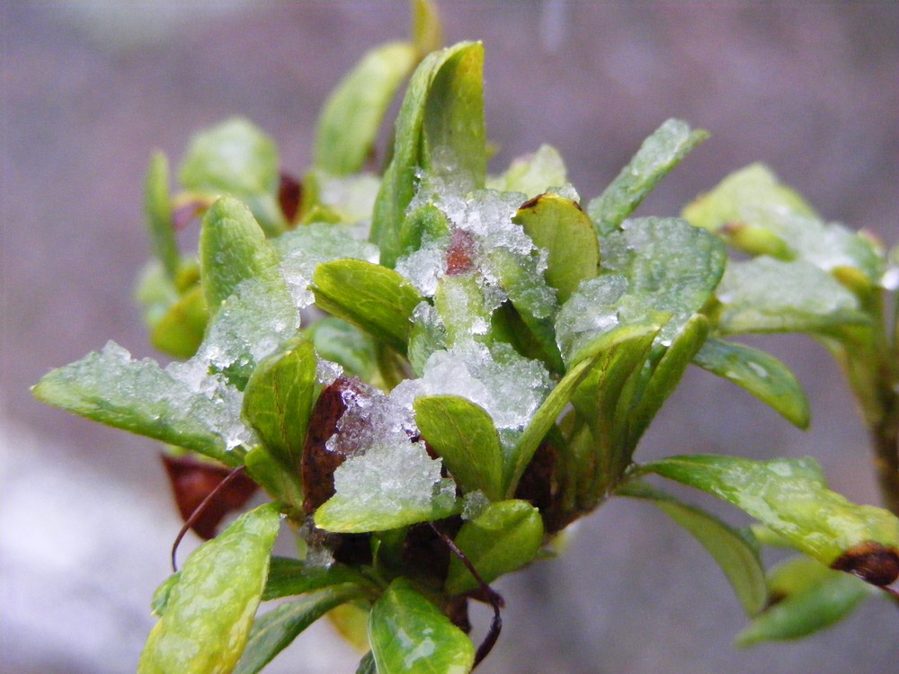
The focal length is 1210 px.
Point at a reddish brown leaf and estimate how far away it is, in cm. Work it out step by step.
Location: (316, 439)
Edge pixels: (307, 513), (340, 376)
Size in pixels = sqrt((340 - 307)^2 + (513 - 376)^2) = 141 px
Actual size: about 1.1 cm
Depth = focal length * actual size / size in pixels = 1210 * 1.1 / 141 = 9.4 cm
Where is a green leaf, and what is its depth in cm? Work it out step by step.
Location: (433, 137)
Edge pixels: (381, 261), (475, 42)
Size in pixels = sqrt((475 - 381)^2 + (261 - 42)^2) = 238 px
Actual size: about 2.1 cm
Depth = focal length * actual size / size in pixels = 1210 * 2.1 / 238 = 10.7 cm
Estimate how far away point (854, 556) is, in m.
0.093
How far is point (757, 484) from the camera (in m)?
0.099
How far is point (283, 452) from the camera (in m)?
0.100
